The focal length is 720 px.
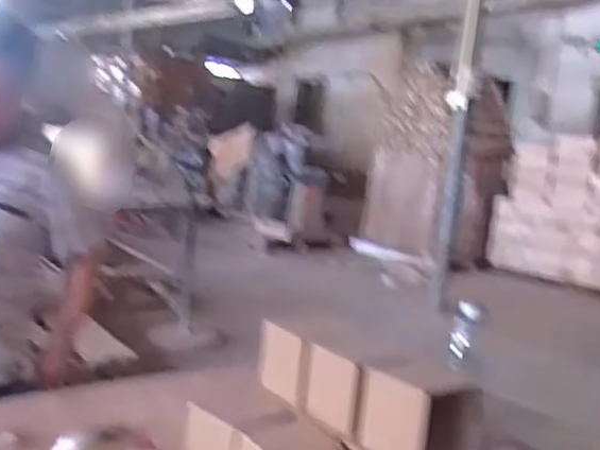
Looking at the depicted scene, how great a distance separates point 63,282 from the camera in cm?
169.4

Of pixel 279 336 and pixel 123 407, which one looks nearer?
pixel 279 336

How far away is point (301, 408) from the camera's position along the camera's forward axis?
1111 mm

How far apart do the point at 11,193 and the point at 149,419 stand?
610mm

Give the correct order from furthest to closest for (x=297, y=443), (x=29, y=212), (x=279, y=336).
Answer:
(x=29, y=212)
(x=279, y=336)
(x=297, y=443)

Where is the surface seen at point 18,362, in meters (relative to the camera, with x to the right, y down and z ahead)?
(-0.645, 0.315, 1.641)

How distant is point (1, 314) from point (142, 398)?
1.259ft

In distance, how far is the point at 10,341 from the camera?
5.314 feet

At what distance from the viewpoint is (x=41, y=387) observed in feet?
5.530

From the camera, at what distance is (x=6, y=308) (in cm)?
160.5

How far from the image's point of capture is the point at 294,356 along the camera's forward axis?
3.658ft

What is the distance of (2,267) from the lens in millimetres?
1590

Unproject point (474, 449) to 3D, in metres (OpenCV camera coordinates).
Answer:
(0.345, 0.445, 1.430)

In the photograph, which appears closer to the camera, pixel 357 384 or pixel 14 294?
pixel 357 384

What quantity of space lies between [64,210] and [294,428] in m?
0.865

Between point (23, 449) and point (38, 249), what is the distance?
1.572ft

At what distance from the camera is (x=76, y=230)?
1694 mm

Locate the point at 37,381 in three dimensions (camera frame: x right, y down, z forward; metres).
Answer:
(-0.614, 0.367, 1.678)

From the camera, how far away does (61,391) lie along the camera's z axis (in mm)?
1643

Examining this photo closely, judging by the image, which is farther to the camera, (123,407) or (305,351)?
(123,407)

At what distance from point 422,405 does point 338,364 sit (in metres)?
0.163

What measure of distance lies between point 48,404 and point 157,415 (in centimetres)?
25.3

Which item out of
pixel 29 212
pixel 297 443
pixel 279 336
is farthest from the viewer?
pixel 29 212
